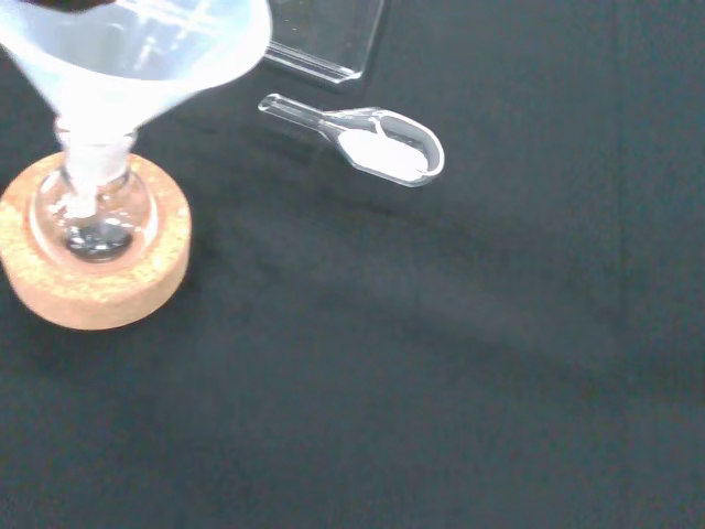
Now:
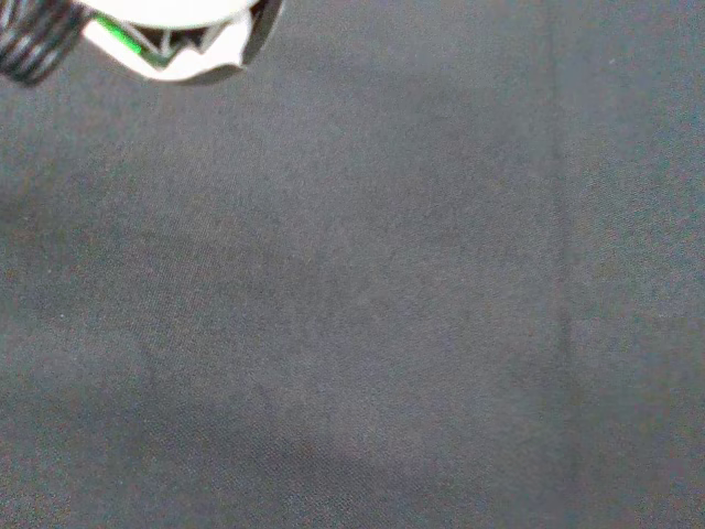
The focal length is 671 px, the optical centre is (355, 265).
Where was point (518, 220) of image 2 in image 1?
[600, 225]
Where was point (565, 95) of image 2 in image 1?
[630, 147]
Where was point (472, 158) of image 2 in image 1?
[575, 183]
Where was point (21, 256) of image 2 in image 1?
[345, 218]
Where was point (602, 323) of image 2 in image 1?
[642, 288]
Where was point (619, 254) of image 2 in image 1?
[654, 250]
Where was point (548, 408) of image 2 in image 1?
[612, 330]
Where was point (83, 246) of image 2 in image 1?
[374, 216]
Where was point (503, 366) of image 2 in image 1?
[590, 306]
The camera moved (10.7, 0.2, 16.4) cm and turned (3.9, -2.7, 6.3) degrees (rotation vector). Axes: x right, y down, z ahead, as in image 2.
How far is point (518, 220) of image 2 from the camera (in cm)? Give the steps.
Match in image 1: (600, 225)
Lens distortion: small
Without the rotation = (600, 225) rotated by (-3.9, 2.7, -6.3) degrees = (632, 242)
Parallax in x = 632 − 518 = 114 px
Pixels from centre = 632 − 355 = 277 px
Depth = (focal length × move right − pixels from centre × move ahead) ÷ parallax = (671 × 10.7 − 277 × 16.4) ÷ 114 = (7179.7 − 4542.8) ÷ 114 = 2636.9 ÷ 114 = 23.1 cm
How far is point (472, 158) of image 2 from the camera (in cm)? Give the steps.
Match in image 1: (575, 183)
Lens distortion: small
Without the rotation = (575, 183) rotated by (-3.9, 2.7, -6.3) degrees = (601, 202)
Parallax in x = 601 − 472 = 129 px
Pixels from centre = 601 − 355 = 246 px
Depth = (focal length × move right − pixels from centre × move ahead) ÷ parallax = (671 × 10.7 − 246 × 16.4) ÷ 129 = (7179.7 − 4034.4) ÷ 129 = 3145.3 ÷ 129 = 24.4 cm
